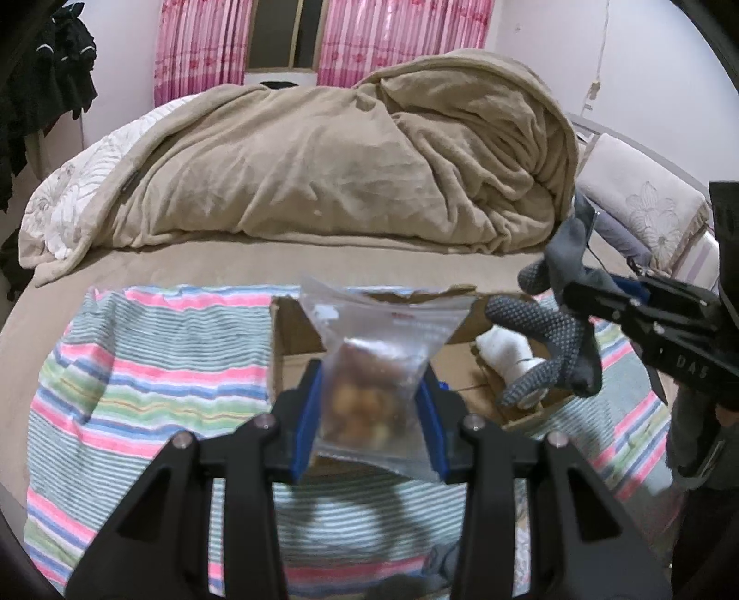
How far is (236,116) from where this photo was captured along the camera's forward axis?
0.436m

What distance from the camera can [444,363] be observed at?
266mm

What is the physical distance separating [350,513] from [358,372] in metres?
0.131

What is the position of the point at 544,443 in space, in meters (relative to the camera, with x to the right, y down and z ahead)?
(0.053, 0.044, 0.065)

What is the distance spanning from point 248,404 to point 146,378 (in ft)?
0.392

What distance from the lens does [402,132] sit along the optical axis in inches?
18.05

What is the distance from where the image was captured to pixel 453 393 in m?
0.094

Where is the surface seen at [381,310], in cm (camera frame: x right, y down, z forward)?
(0.6, 0.5, 12.1)

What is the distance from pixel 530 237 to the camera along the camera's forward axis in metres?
0.534

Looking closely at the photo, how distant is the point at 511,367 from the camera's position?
0.780ft

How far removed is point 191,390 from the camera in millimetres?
209

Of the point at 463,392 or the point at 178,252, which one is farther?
the point at 178,252

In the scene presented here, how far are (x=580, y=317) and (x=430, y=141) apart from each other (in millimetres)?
402

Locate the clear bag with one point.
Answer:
[374,369]

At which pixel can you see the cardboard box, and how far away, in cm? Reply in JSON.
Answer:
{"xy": [296, 337], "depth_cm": 22.6}

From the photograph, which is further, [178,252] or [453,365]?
[178,252]

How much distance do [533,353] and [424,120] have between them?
42.9 centimetres

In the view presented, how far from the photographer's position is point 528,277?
0.581 feet
